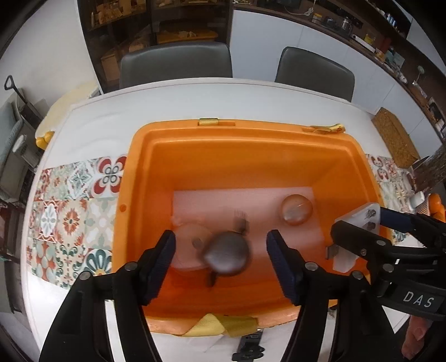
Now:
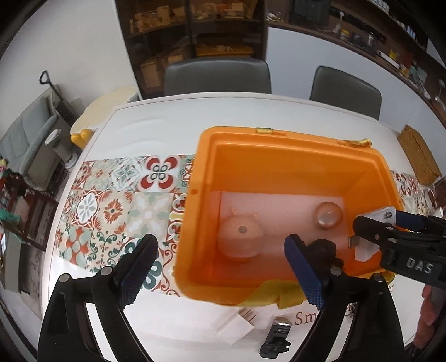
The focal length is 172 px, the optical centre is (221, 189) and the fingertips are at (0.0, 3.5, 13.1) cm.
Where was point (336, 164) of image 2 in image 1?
[301, 153]
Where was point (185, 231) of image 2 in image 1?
[114, 254]
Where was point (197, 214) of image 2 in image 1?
[124, 233]
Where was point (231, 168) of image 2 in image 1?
[176, 167]
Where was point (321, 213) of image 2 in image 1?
[287, 207]
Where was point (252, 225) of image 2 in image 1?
[204, 229]
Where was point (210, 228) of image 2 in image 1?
[158, 236]
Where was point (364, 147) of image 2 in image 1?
[335, 133]
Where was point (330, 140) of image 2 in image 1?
[294, 127]
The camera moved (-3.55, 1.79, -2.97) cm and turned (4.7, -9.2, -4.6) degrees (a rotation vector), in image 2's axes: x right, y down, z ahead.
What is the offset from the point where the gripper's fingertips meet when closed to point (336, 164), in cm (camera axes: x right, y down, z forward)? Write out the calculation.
Match in image 1: (301, 153)
Lens distortion: too large to triangulate
Estimated depth: about 21.8 cm
Right of the camera: about 17.8 cm
Down from the camera: about -3.9 cm
From the fingertips = (right, down, depth) - fingertips = (17.8, -3.9, 21.8) - (0.0, 3.5, 13.1) = (17.8, -7.4, 8.7) cm
Between the fingers? no
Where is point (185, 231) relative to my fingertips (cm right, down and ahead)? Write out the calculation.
Match in image 1: (114, 254)
Lens distortion: too large to triangulate
Estimated depth: about 14.5 cm
Right of the camera: about -3.1 cm
Down from the camera: about 3.7 cm
From the fingertips = (right, down, depth) - fingertips = (-3.1, 3.7, 14.5) - (0.0, 3.5, 13.1) = (-3.1, 0.2, 1.4) cm
Between the fingers? maybe
